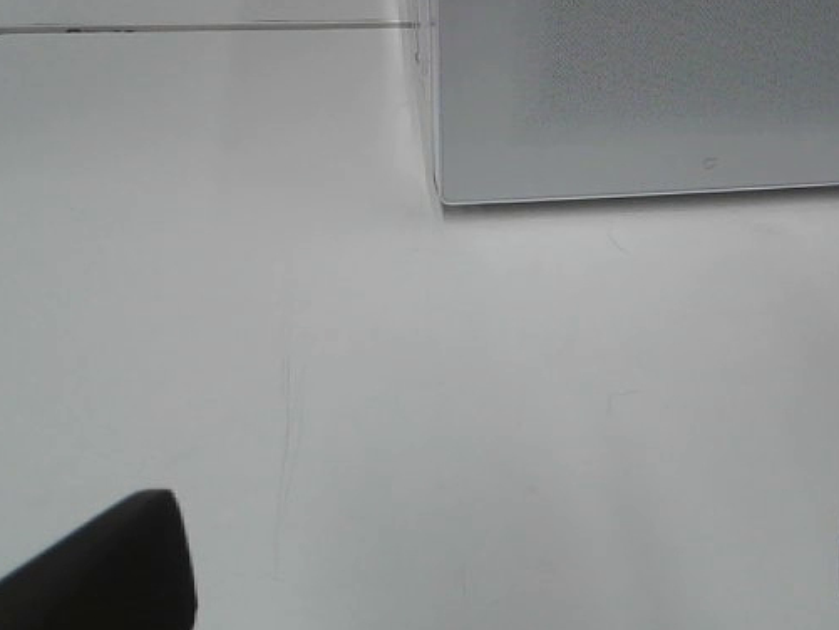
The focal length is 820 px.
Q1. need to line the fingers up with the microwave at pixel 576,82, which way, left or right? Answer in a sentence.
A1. For alignment with the microwave at pixel 576,82, the direction of travel is right.

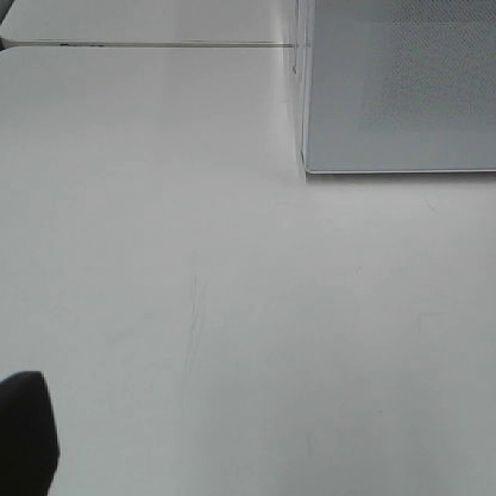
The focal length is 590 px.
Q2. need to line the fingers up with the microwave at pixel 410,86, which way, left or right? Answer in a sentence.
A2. For alignment with the microwave at pixel 410,86, the direction of travel is right.

